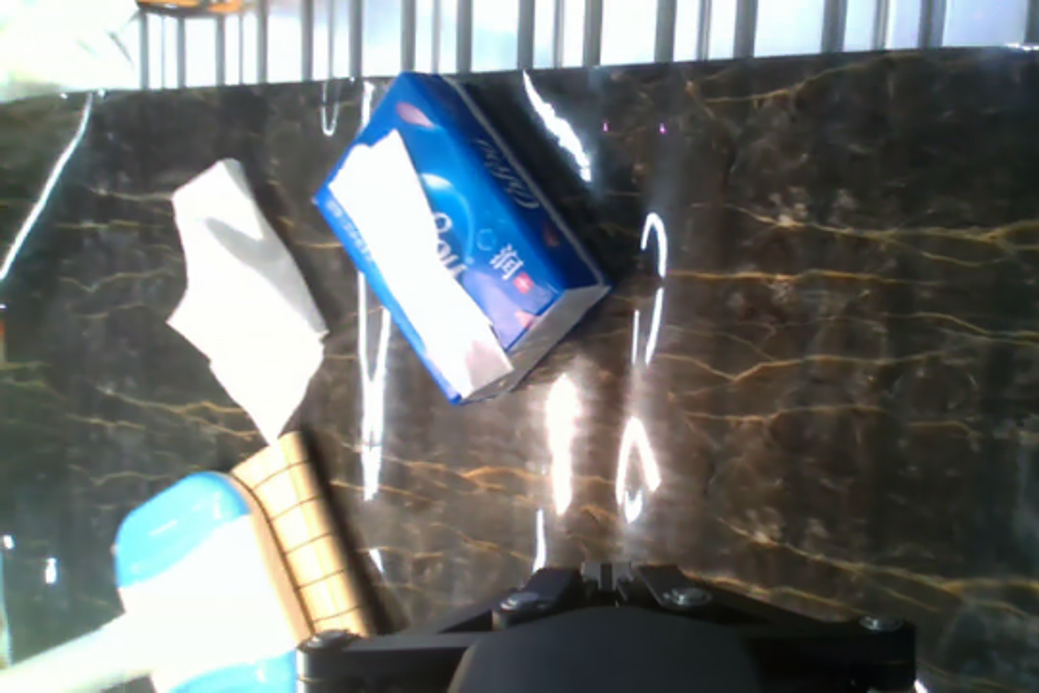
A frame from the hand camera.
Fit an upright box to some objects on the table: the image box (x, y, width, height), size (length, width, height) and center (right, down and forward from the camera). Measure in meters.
1. blue tissue pack: [314, 73, 296, 331], [0.145, 0.096, 0.049], [-0.025, -0.053, 0.445] m

